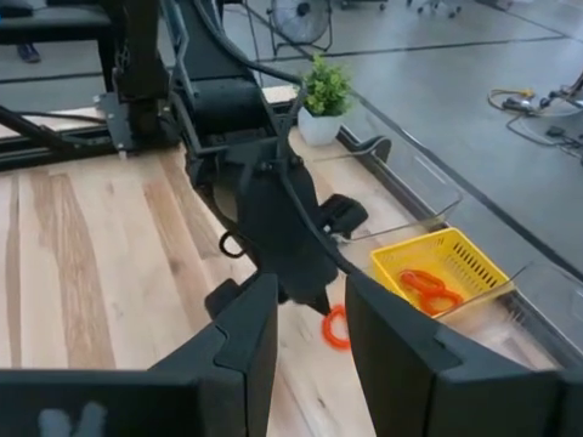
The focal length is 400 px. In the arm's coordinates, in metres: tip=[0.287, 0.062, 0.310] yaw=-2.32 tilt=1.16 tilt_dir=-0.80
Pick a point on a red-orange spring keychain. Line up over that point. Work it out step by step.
Red-orange spring keychain: at (339, 344)
Where the gripper would land: below the picture
Error right in the picture ≈ 0.104 m
Error up in the picture ≈ 0.168 m
Picture right, in the arm's axes = (cos(yaw), sin(yaw)) = (cos(-2.32), sin(-2.32)) = (-0.681, -0.732)
Picture up, in the arm's axes = (-sin(yaw), cos(yaw)) = (0.732, -0.681)
Move = error right * picture right + error up * picture up = 0.104 * (-0.681, -0.732) + 0.168 * (0.732, -0.681) = (0.052, -0.191) m
Goal = tip + move = (0.287, 0.062) + (0.052, -0.191) = (0.339, -0.129) m
Distance to move = sqrt(0.052^2 + (-0.191)^2) = 0.198 m
Lined up to begin with (within 0.02 m)? 0.198 >= 0.02, so no
